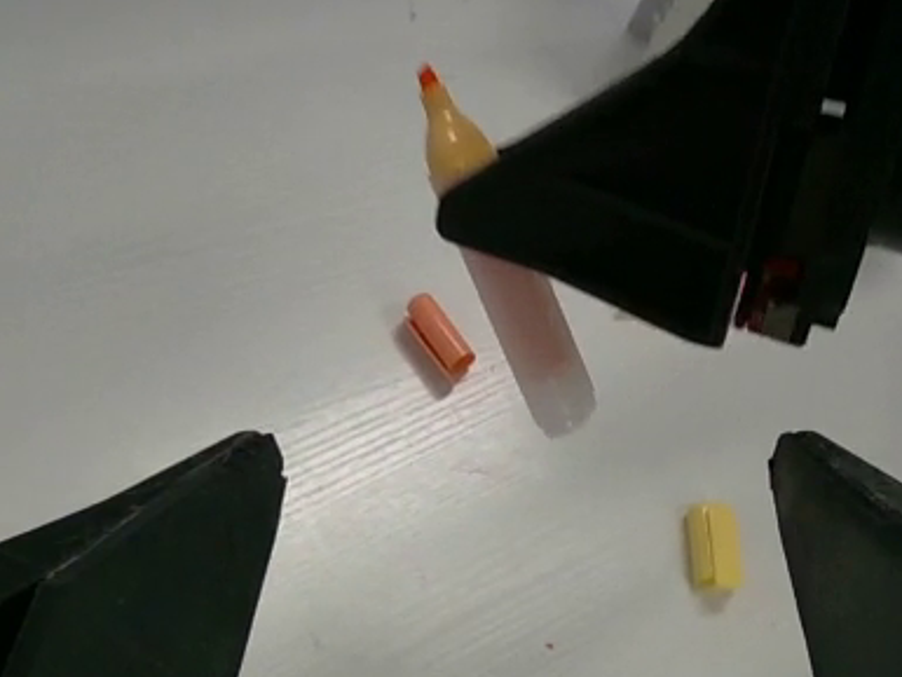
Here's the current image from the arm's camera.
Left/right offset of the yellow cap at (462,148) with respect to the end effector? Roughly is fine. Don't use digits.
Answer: Left two centimetres.
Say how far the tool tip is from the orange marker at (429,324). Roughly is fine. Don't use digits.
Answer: Thirty centimetres.
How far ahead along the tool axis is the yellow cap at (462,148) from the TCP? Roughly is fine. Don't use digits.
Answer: Ten centimetres.
